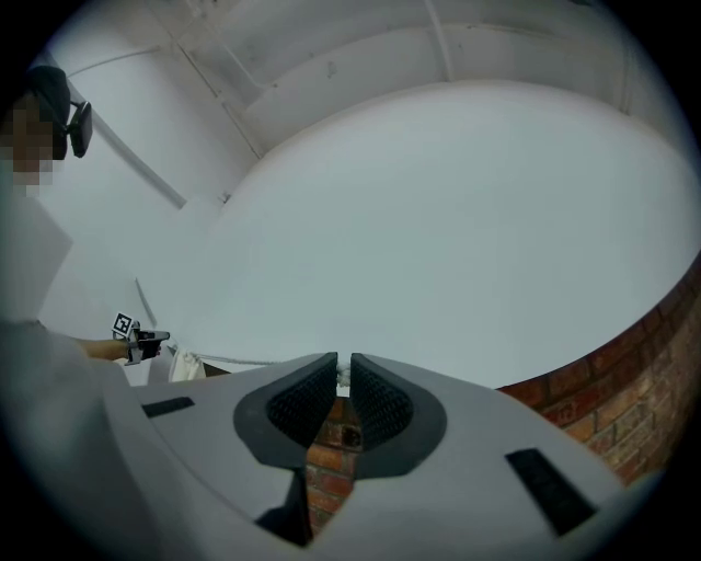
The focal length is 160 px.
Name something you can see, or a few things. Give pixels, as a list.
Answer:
- bag [185,365]

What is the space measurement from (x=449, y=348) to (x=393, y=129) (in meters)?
0.664

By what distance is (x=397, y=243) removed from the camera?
24.3 cm

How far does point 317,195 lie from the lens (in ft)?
1.363

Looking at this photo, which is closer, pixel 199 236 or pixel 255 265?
pixel 255 265

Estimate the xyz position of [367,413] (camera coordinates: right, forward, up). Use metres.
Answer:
(0.011, 0.084, -0.086)

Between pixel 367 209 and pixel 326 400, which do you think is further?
pixel 367 209

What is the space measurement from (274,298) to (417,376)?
28.8 centimetres

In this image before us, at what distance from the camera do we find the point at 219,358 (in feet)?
0.964

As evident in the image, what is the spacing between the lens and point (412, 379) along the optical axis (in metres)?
0.070

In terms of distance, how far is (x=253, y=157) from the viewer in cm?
109.4

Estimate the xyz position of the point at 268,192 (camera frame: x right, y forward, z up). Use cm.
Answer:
(-32.9, 59.9, 33.5)

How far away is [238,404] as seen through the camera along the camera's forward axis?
0.047m

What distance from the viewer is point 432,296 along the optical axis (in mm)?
187

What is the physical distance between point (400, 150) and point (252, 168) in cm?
124.8

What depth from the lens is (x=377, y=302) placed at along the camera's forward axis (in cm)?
21.3

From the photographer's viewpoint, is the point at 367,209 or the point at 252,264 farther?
the point at 252,264
